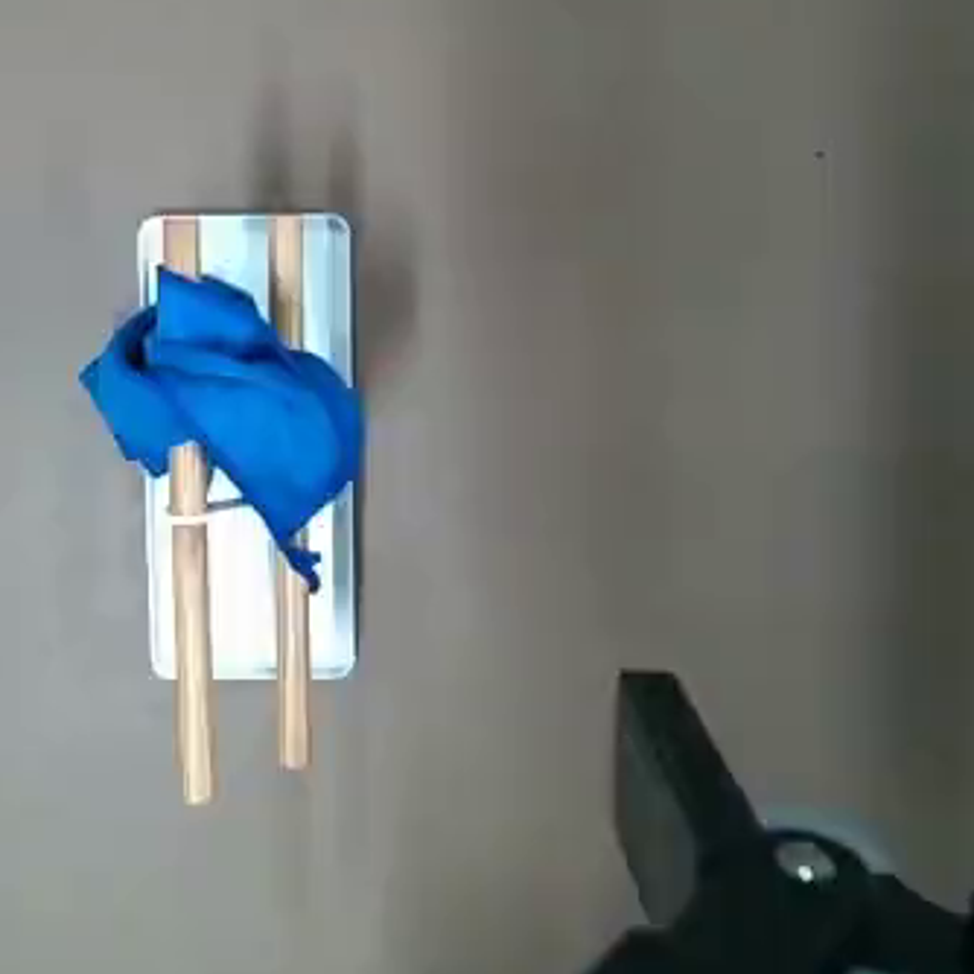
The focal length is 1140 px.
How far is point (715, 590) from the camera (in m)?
0.596
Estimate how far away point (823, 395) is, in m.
0.587
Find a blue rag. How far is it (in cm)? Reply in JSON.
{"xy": [193, 371], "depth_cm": 43.4}
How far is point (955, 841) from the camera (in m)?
0.610
